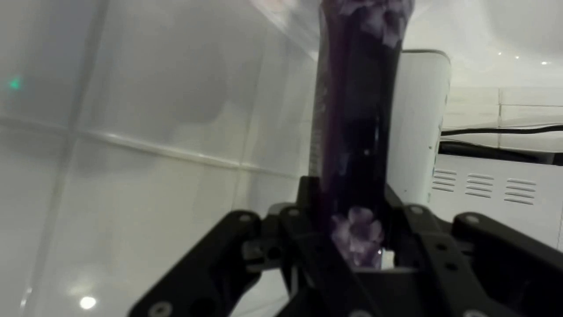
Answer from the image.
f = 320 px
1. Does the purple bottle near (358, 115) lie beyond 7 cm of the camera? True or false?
True.
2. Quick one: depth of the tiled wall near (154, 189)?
I'd say 17.7 cm.
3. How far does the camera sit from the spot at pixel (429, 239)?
Its depth is about 10.0 cm.
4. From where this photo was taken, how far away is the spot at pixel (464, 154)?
About 55.5 cm from the camera.
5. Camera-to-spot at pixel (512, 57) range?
Its depth is about 23.4 cm.
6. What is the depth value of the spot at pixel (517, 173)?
Estimated at 50.6 cm.
